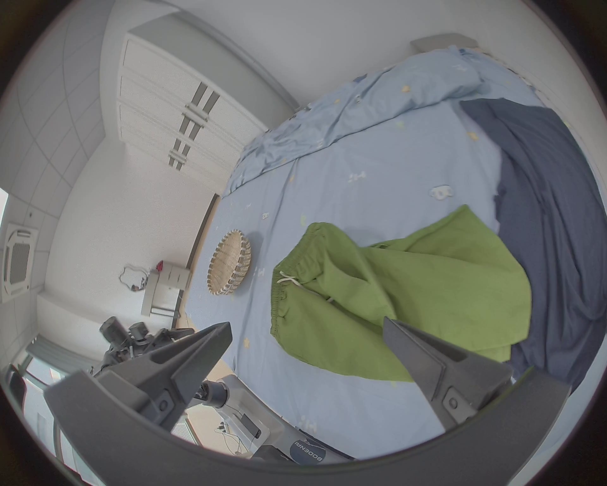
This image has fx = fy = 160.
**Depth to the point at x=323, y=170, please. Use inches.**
20.9 inches

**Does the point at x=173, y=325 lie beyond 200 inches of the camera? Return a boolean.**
false

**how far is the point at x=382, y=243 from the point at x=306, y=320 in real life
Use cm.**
21.8 centimetres

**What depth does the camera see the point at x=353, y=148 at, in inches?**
18.8 inches

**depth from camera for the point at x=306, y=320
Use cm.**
31.3 centimetres

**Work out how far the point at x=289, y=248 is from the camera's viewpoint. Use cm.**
49.5 centimetres

